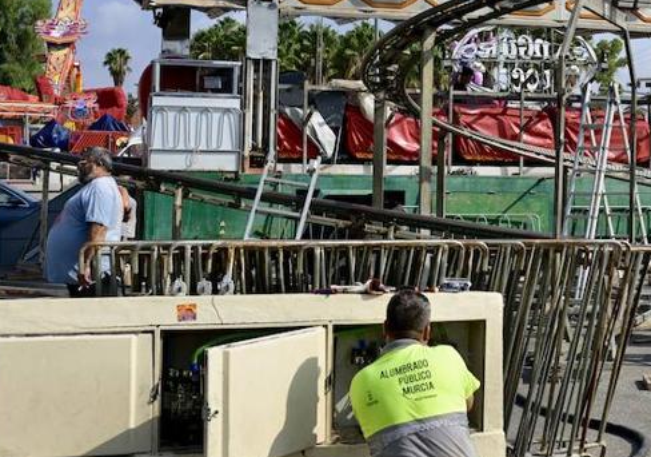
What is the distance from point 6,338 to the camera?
514 cm

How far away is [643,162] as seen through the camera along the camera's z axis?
20.4 metres

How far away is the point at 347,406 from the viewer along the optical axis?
18.4 feet

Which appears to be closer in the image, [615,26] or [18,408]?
[18,408]

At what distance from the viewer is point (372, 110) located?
1918cm

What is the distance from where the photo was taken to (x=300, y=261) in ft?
20.1

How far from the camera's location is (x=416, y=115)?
14.1 metres

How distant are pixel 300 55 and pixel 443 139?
36.0 meters

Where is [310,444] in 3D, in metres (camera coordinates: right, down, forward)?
(-0.06, 0.92, 5.38)

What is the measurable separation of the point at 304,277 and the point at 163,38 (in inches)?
642

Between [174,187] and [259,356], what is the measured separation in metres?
6.85

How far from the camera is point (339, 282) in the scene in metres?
6.27

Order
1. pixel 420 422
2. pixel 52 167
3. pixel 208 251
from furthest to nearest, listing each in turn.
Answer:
pixel 52 167
pixel 208 251
pixel 420 422

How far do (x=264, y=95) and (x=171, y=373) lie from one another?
564 inches

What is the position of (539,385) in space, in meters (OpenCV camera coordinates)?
(1.14, 0.83, 6.52)

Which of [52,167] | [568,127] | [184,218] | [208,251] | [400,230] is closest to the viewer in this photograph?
[208,251]

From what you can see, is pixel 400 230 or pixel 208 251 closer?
pixel 208 251

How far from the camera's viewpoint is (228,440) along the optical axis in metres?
4.96

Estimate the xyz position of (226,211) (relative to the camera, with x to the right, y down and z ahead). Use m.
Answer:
(-1.32, -0.24, 16.68)

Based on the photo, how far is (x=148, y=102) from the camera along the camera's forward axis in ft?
63.5

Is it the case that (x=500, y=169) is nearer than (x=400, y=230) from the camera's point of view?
No

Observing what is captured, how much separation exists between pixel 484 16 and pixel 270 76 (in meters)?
8.33

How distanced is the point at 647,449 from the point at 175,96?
1276 cm
